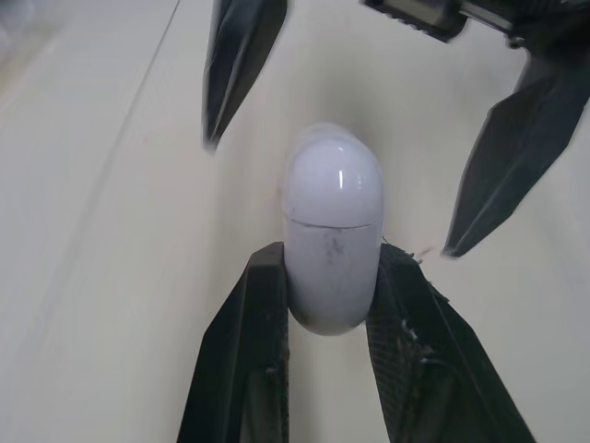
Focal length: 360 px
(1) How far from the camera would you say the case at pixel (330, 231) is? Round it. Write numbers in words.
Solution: Seven centimetres.
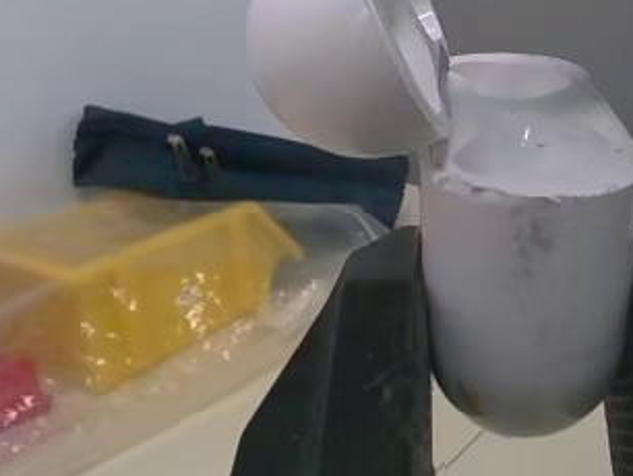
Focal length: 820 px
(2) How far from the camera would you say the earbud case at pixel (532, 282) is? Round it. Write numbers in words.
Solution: Seven centimetres.
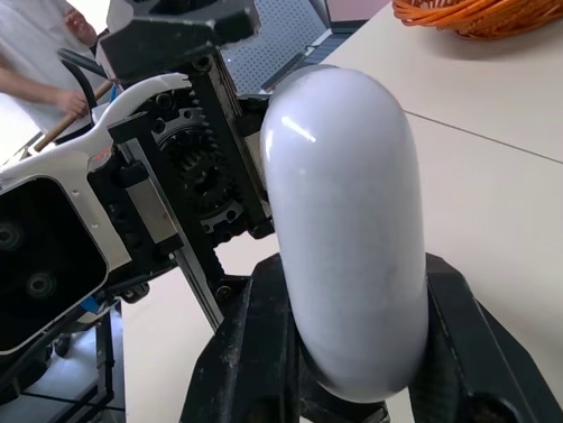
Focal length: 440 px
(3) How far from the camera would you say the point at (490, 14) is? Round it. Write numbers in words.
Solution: Thirty-eight centimetres.
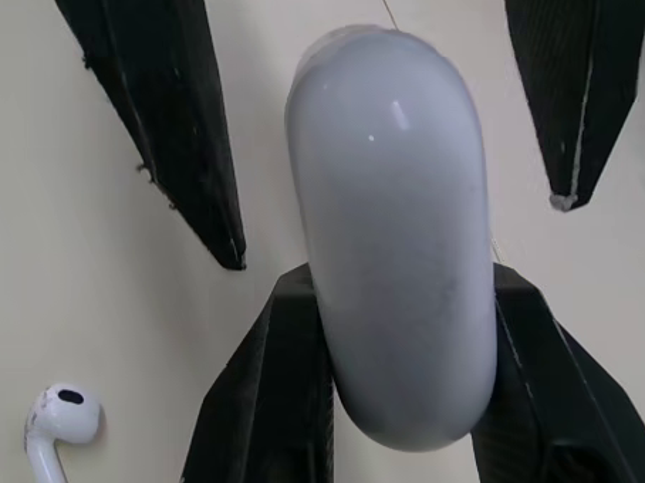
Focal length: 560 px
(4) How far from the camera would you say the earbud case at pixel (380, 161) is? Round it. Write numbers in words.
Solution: Six centimetres.
